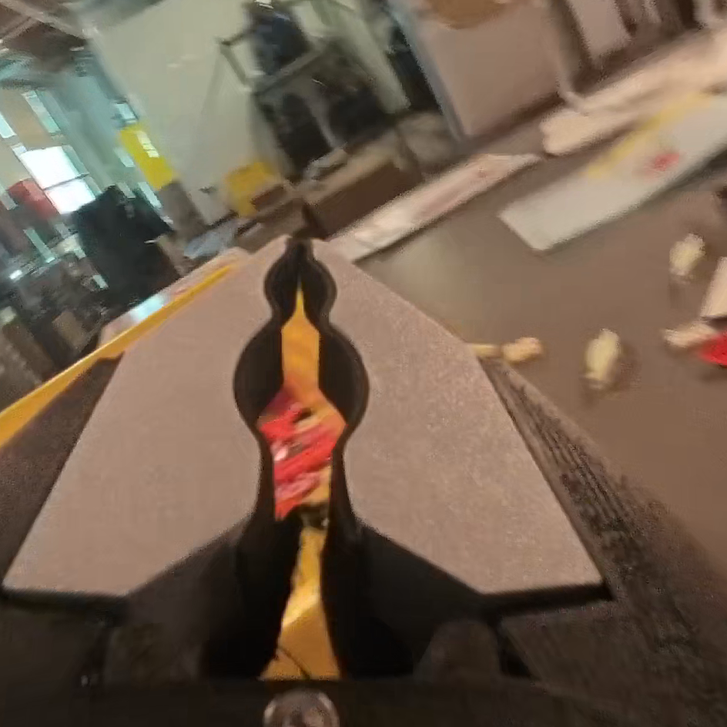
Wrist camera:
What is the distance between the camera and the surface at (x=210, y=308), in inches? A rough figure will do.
4 in

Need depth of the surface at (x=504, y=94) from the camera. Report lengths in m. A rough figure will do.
4.11 m

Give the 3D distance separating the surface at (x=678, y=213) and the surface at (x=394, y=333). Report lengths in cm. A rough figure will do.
37 cm

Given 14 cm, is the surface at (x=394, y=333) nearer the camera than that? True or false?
true

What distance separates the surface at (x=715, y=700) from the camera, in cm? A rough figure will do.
6 cm

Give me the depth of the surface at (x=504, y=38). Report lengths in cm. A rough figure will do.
398 cm

